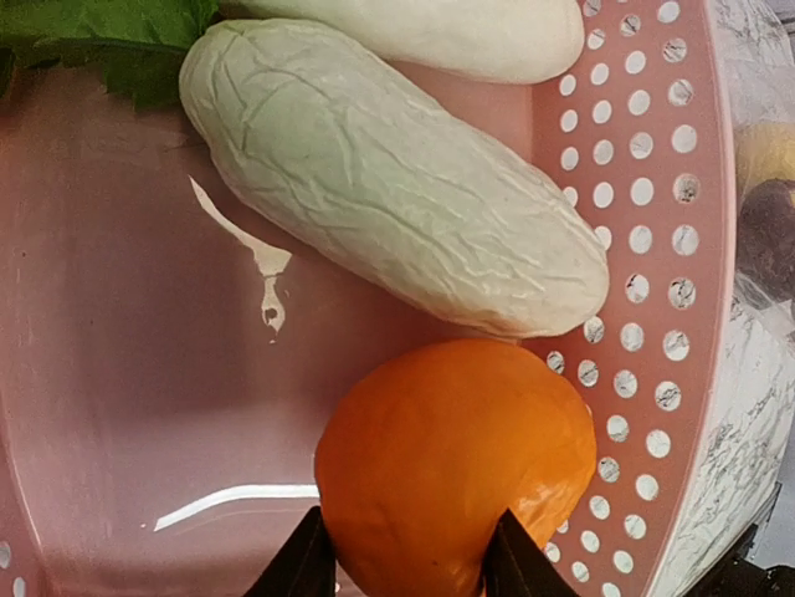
Input: Is the white oblong food near (x=327, y=142) thinner than 2 cm in width? Return a boolean.
Output: false
Input: To get to the white oblong food near (x=327, y=142) in this view, which way must the pink basket near (x=167, y=417) slide, left or right?
Output: right
Input: Is the leafy green food near (x=139, y=40) to the left or right of the white oblong food near (x=327, y=142) in the image?
Output: left
Input: Suppose the leafy green food near (x=139, y=40) doesn't move. Would the pink basket near (x=167, y=417) have to travel farther from the camera or closer to the camera to reach it?
Output: closer
Input: Measured from the camera, is the white oblong food near (x=327, y=142) closer or farther than the pink basket near (x=167, y=417)?
Output: closer
